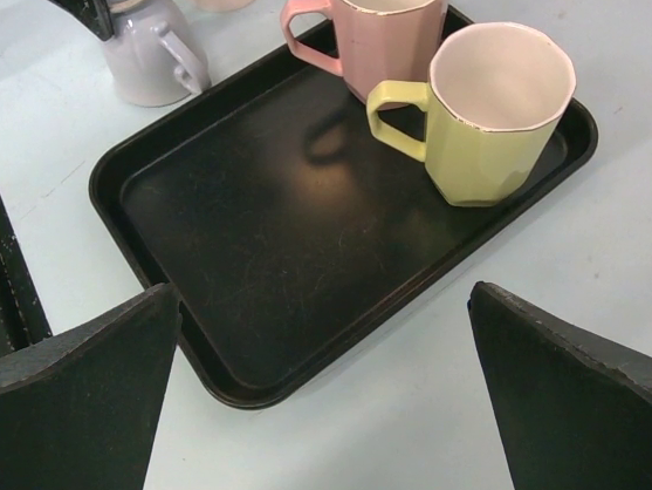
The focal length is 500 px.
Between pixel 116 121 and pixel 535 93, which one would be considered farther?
pixel 116 121

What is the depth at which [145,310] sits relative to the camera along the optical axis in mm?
121

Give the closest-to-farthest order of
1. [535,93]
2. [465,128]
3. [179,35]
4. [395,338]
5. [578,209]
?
[465,128], [535,93], [395,338], [578,209], [179,35]

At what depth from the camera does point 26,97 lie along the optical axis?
0.46 meters

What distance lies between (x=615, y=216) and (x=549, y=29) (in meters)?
0.19

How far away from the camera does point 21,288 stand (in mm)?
386

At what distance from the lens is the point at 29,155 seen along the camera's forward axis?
16.95 inches

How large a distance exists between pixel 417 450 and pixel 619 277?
184 mm

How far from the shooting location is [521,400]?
0.370 feet

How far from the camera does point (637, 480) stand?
0.07 metres

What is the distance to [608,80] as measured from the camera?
0.42 meters

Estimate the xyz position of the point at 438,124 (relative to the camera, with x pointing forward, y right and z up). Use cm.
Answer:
(29.8, 6.7, 7.1)

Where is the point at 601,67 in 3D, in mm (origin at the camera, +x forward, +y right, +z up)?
(425, 235, 152)

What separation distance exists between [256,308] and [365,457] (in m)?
0.12

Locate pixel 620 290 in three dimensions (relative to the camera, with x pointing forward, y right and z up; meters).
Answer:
(0.344, 0.202, -0.031)

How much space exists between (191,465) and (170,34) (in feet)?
1.03

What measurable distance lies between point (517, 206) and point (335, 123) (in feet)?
0.53

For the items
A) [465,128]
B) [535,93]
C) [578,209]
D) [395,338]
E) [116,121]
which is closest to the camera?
[465,128]

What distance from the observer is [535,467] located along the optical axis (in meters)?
0.11

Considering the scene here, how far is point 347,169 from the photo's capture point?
0.40 meters

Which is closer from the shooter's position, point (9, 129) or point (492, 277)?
point (492, 277)

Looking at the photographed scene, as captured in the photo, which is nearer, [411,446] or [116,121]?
[411,446]

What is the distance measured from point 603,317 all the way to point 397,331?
0.14m
